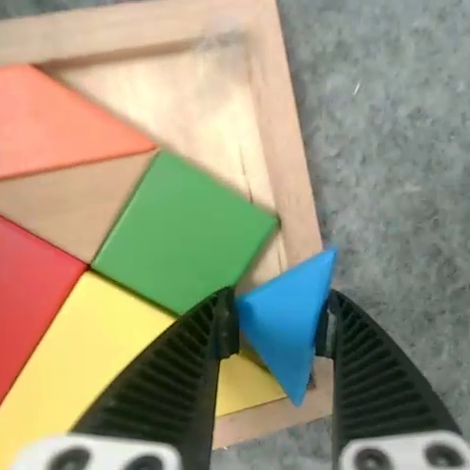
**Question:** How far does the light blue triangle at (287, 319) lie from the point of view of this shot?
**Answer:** It's 12.2 cm away.

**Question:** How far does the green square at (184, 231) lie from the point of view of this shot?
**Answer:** It's 14.0 cm away.

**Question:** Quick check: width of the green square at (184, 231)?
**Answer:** That'd be about 4.2 cm.

